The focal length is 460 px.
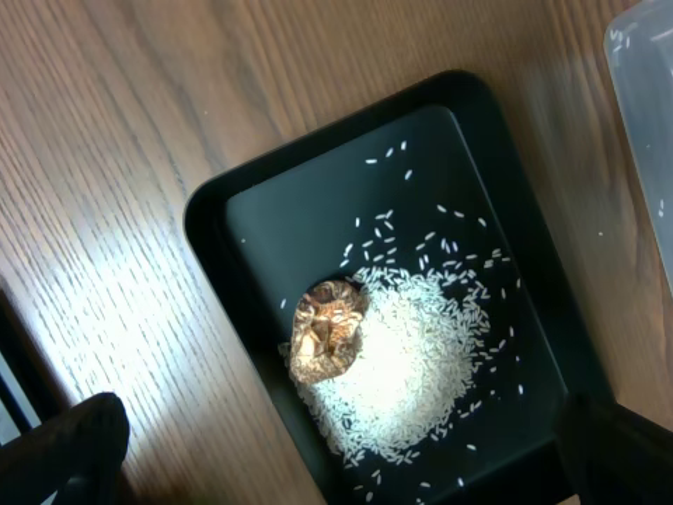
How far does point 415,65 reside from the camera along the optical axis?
0.29 meters

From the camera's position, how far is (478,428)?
31.4 cm

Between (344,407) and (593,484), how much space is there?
9.09 inches

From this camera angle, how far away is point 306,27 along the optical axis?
277mm

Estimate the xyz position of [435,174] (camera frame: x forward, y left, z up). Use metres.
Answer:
(0.291, -0.063, 0.050)

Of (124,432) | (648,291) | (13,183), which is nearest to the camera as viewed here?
(124,432)

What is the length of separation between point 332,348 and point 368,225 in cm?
8.0

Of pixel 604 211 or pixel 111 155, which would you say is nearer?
pixel 111 155

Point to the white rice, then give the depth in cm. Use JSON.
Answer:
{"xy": [417, 351], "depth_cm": 30.3}

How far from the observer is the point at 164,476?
0.982 ft

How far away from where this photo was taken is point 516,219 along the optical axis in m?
0.29

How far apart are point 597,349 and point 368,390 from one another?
0.17 m

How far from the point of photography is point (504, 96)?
0.966 feet

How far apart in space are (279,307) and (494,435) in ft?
0.57

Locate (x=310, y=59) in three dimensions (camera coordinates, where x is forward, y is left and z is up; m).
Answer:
(0.280, 0.016, 0.118)

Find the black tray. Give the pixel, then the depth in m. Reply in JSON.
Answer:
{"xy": [215, 225], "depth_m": 0.279}

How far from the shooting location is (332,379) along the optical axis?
0.30 metres

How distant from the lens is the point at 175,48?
0.890 ft

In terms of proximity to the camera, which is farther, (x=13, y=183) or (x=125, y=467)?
(x=125, y=467)
